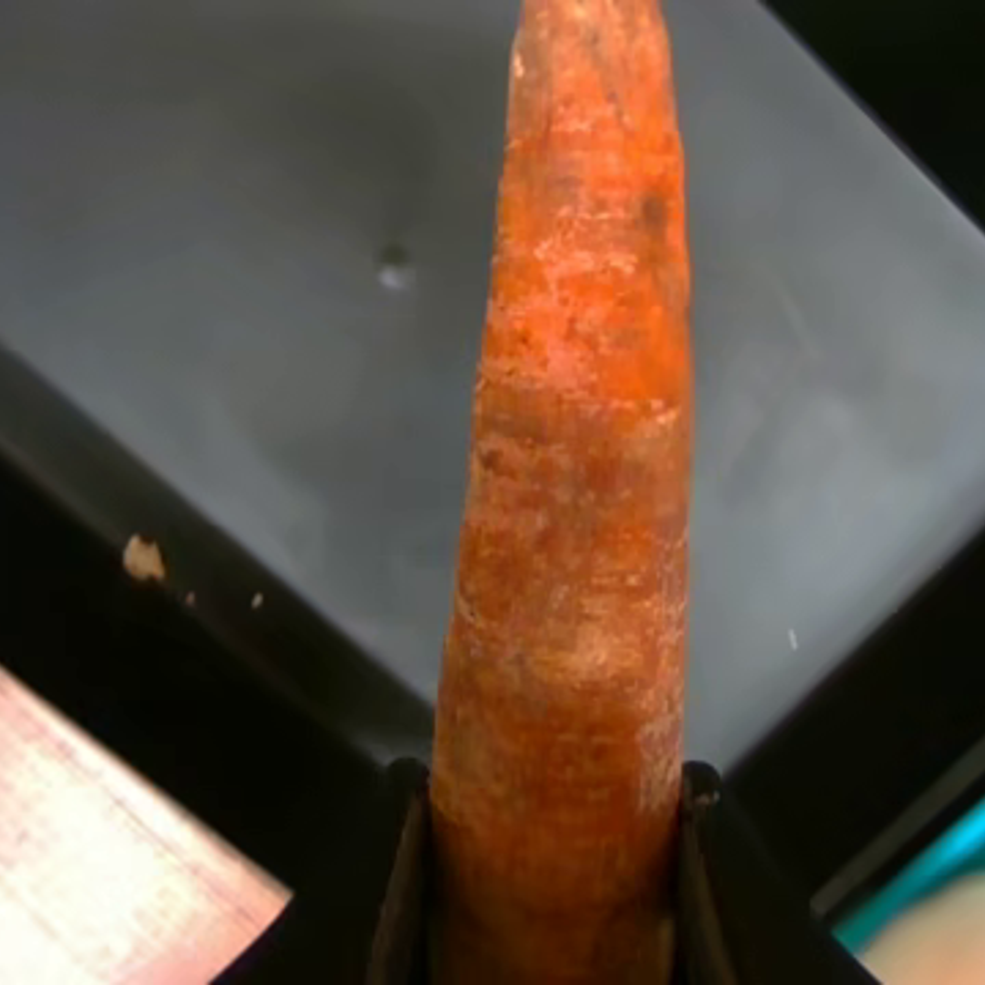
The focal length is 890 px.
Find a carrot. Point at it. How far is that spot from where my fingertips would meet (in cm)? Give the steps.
Where the fingertips would meet: at (540, 810), depth ≈ 9.5 cm
Carrot: at (556, 756), depth ≈ 7.8 cm
Forward = object depth − fingertip depth = 7.8 − 9.5 = -1.7 cm
Right of the fingertips ≈ 0.2 cm
Down from the fingertips ≈ -1.1 cm
Distance = √(forward² + right² + down²) = √((-1.7)² + 0.2² + (-1.1)²) = 2.0 cm
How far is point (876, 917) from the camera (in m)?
0.196
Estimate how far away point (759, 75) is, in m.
0.168
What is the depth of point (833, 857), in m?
0.164
